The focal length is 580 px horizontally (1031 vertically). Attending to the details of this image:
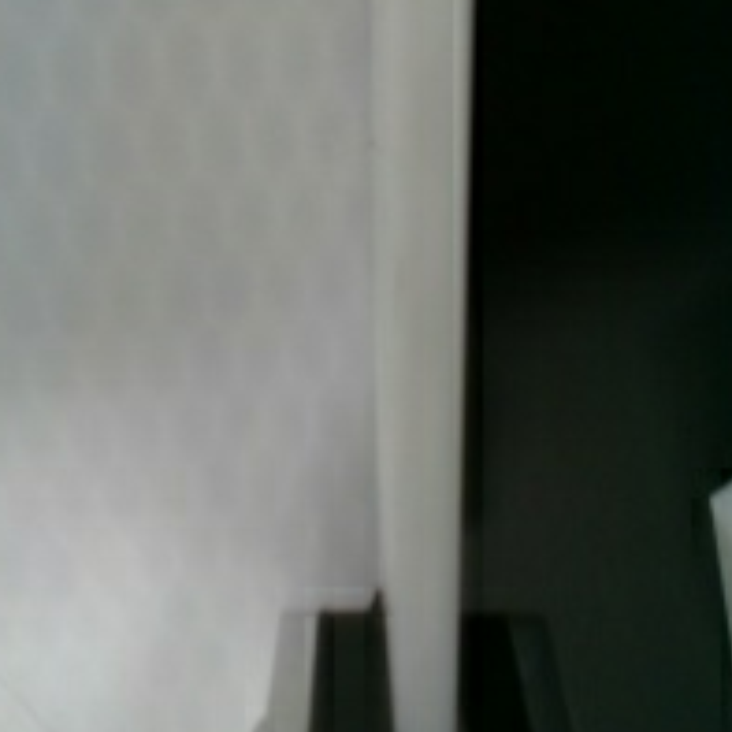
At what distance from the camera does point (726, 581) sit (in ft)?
0.34

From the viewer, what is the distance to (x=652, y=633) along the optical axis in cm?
10.5

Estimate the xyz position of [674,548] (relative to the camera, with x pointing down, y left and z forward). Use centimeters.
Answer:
(1.8, -5.3, 10.1)

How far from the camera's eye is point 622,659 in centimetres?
10.5

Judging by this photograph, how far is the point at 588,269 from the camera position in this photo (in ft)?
0.29

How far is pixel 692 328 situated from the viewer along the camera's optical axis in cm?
9.2

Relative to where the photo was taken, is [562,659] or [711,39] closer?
[711,39]

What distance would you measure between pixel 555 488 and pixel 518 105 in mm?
36

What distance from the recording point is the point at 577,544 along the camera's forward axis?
99 mm

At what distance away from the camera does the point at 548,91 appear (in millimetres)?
83

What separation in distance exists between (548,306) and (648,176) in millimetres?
18

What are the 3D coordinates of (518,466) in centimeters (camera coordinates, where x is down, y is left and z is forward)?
(0.9, -2.5, 9.5)

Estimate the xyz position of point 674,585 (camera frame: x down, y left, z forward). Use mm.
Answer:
(21, -54, 103)

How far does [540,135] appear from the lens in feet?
0.28

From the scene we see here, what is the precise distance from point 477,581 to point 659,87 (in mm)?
55

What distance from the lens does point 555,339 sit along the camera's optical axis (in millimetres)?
91

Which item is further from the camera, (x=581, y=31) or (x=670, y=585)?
(x=670, y=585)

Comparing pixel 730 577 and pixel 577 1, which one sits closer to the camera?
pixel 577 1

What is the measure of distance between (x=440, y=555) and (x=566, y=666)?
0.084 feet

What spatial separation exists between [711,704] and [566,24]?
7.7 centimetres

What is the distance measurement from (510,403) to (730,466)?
3.9cm
